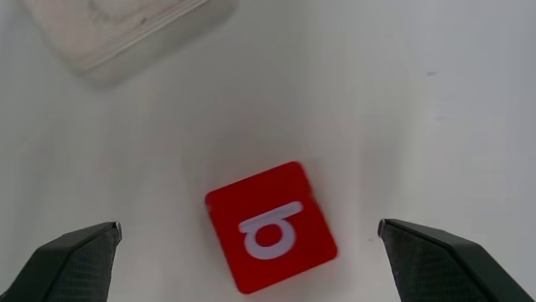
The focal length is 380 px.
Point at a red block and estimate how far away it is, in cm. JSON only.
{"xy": [272, 231], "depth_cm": 11.2}
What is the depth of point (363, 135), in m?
0.129
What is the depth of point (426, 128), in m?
0.130
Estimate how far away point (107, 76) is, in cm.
13.1
